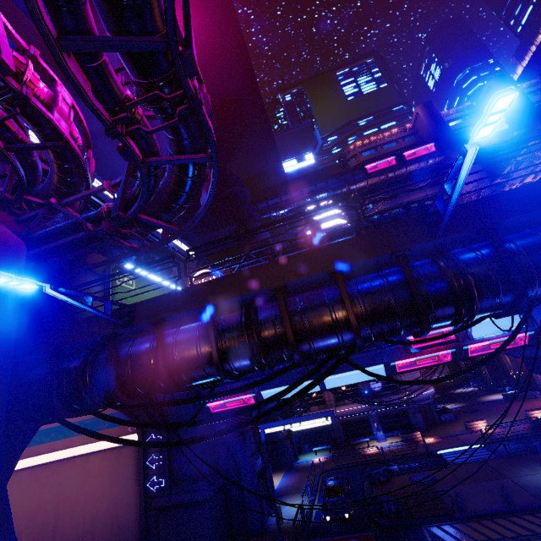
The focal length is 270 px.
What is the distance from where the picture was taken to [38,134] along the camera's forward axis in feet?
31.7

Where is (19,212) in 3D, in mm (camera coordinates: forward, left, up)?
(12203, 11307, 2612)

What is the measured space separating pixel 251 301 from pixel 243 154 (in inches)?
2934

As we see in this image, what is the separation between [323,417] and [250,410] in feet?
40.5

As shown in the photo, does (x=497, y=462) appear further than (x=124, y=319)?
Yes

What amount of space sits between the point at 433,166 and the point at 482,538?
196 ft

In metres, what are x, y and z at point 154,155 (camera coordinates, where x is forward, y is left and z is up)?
(8.22, 3.53, 3.51)

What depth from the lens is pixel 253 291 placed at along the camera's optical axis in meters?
6.87

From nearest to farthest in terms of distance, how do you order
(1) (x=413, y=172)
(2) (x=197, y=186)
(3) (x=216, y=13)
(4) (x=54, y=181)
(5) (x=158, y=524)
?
(2) (x=197, y=186) → (4) (x=54, y=181) → (5) (x=158, y=524) → (3) (x=216, y=13) → (1) (x=413, y=172)

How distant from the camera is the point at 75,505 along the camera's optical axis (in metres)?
21.2

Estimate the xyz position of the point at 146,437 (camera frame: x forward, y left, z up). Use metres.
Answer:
(21.53, 9.86, -13.29)

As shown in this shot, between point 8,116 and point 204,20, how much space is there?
53.4m

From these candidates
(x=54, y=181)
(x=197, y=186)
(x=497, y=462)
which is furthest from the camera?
(x=497, y=462)

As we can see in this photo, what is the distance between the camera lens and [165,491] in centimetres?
1972

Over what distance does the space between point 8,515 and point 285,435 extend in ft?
113

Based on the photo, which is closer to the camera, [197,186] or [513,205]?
[513,205]

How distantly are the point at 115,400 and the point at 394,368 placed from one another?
1870 centimetres

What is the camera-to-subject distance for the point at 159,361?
23.2 feet

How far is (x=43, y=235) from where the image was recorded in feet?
35.4

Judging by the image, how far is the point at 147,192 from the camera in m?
8.91

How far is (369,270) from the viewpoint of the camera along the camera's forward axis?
295 inches

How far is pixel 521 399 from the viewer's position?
38531mm

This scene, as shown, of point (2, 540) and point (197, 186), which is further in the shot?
point (197, 186)
